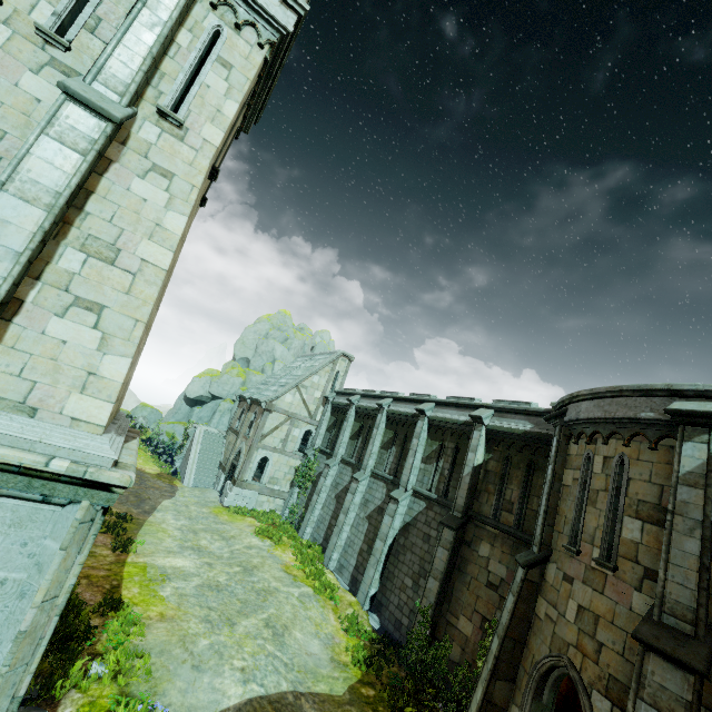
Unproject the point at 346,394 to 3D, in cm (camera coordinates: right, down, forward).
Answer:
(-71, 286, 2655)

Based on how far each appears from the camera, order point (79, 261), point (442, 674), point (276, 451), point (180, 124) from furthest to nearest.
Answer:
point (276, 451) > point (442, 674) > point (180, 124) > point (79, 261)

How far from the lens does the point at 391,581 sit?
15875 millimetres

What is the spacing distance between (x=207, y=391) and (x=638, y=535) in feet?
126

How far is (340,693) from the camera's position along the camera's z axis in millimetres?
10445

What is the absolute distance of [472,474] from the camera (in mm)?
14594

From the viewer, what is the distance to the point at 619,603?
755cm

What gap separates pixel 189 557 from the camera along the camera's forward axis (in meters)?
15.2

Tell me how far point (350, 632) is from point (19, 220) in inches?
627

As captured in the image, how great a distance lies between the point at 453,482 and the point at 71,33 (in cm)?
1736

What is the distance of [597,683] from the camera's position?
7262 millimetres

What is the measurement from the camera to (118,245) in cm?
630

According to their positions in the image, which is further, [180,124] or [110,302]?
[180,124]

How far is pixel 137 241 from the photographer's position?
6457mm

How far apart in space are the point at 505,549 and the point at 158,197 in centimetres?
1466

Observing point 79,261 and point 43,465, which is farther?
point 79,261

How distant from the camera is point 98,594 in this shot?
10.5 m

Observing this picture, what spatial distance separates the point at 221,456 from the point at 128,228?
90.0 ft

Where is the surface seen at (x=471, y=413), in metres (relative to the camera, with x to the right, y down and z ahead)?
(5.03, 2.50, 15.55)

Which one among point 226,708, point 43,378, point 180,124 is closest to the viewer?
point 43,378

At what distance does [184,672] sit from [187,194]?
37.2 feet

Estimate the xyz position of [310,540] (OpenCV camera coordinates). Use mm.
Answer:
(-2804, 11459, 22156)

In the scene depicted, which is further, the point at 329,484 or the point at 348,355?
the point at 348,355
